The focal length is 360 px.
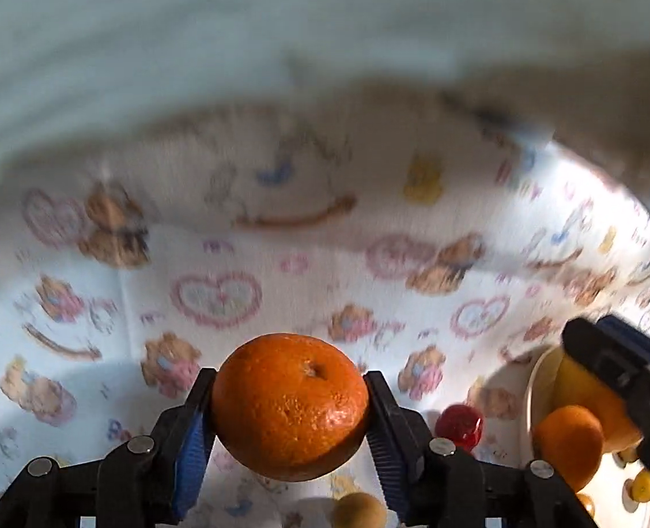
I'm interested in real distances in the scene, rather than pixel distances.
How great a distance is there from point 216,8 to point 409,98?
4.6cm

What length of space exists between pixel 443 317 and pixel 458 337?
17mm

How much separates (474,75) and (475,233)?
0.05 metres

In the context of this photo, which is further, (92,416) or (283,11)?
(92,416)

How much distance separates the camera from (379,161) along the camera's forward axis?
8.3 centimetres

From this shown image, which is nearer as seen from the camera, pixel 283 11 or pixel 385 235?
pixel 283 11

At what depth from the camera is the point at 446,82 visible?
72mm

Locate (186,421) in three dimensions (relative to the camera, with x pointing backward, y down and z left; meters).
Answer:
(-0.076, 0.039, 0.033)

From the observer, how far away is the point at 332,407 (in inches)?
3.28

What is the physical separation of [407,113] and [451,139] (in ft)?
0.05

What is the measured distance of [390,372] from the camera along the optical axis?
136 mm

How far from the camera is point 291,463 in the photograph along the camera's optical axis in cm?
7.8

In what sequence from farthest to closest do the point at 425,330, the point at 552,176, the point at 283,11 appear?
1. the point at 425,330
2. the point at 552,176
3. the point at 283,11

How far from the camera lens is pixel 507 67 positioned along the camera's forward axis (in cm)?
7.4

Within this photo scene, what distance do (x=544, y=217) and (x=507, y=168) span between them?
2.5 centimetres

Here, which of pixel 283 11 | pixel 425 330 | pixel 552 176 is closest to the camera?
pixel 283 11

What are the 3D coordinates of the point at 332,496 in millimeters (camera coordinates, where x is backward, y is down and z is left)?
(-114, 87, -5)

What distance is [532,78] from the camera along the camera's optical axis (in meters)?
0.08

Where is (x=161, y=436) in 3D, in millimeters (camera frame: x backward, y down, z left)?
(-69, 40, 38)

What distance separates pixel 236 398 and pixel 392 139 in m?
0.07

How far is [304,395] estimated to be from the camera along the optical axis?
0.269 ft

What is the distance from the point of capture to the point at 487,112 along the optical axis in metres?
0.08

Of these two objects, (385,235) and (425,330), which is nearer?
(385,235)
